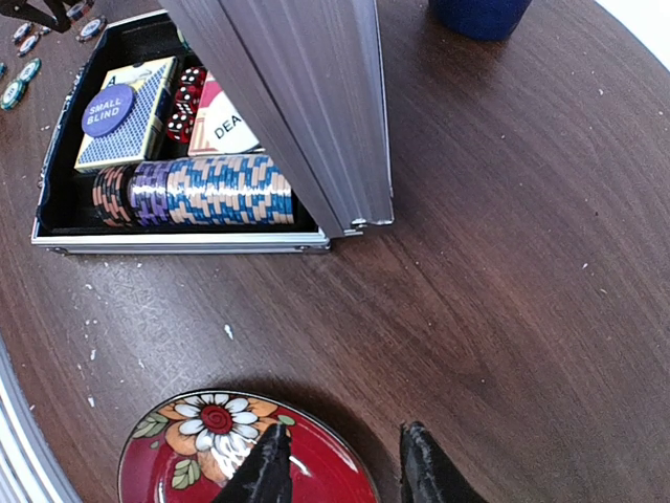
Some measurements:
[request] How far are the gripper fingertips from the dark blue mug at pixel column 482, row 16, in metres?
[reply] 0.289
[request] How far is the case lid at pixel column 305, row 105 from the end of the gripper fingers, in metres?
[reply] 0.089
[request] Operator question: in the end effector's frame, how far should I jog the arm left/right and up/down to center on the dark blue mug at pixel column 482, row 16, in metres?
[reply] 0.108 to the right, then 0.164 up
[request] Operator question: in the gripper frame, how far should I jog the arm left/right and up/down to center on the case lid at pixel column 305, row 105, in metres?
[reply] 0.009 to the left, then 0.086 up
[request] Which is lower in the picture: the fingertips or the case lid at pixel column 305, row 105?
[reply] the fingertips
